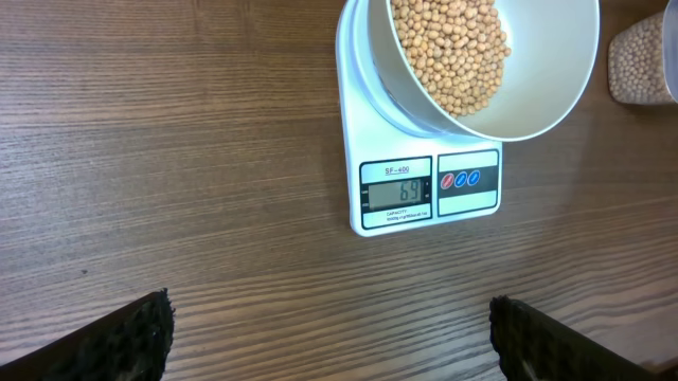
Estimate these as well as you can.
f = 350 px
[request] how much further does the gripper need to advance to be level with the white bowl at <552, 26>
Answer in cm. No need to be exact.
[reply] Something like 22 centimeters.
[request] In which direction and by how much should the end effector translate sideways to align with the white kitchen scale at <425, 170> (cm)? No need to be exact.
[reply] It's 7 centimeters to the right.
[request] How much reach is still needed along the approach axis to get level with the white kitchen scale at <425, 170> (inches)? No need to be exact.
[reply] 8 inches in the pointing direction.
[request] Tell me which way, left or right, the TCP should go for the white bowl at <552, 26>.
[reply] Right, judging by the image.
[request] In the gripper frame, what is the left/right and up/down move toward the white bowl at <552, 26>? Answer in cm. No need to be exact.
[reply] You'd move 16 centimeters to the right and 7 centimeters up.
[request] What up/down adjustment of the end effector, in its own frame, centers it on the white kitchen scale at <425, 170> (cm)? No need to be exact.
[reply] You'd move 4 centimeters down.
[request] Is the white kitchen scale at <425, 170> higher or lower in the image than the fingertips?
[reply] The white kitchen scale at <425, 170> is higher in the image.
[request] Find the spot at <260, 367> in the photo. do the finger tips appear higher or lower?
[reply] The finger tips are higher in the photo.
